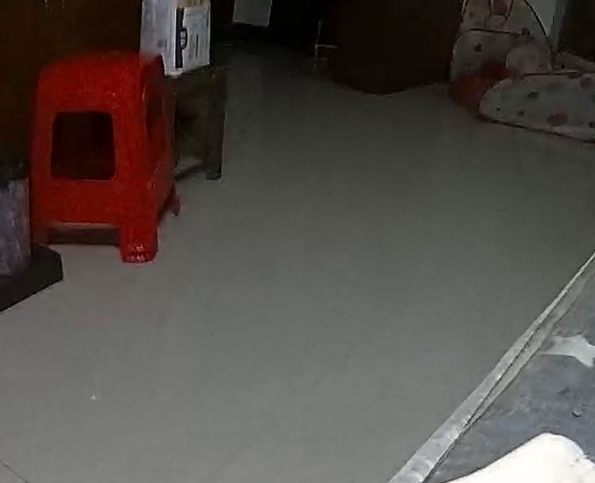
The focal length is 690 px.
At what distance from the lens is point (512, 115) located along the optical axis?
328.0 centimetres

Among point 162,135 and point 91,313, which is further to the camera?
point 162,135

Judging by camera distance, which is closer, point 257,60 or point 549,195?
point 549,195

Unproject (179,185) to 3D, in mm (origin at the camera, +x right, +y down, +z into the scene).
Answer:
(-402, -200, 2303)

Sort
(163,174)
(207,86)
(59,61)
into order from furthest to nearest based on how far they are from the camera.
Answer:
(207,86), (163,174), (59,61)

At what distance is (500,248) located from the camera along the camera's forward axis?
2.01 meters

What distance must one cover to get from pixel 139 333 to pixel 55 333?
198mm

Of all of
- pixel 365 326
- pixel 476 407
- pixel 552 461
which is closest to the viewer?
pixel 552 461

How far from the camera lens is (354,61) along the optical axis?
3.84 m

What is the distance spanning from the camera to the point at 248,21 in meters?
4.71

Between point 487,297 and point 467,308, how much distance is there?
0.10 m

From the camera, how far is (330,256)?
6.181ft

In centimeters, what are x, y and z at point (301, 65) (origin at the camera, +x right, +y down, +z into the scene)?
(-1.1, -111.0, 423.0)

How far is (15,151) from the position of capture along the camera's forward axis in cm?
167.5

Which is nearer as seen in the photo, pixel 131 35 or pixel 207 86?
pixel 131 35

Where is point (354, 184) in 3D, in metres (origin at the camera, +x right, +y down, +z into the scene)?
(0.195, -0.202, 2.398)

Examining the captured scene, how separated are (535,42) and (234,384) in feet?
10.69

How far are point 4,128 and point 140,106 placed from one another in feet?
1.29

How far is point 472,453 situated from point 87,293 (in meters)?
1.55

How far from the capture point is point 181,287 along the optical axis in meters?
1.69

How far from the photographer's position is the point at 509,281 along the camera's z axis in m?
1.82

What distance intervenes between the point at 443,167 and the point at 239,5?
2675mm

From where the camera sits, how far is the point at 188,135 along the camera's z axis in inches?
88.01
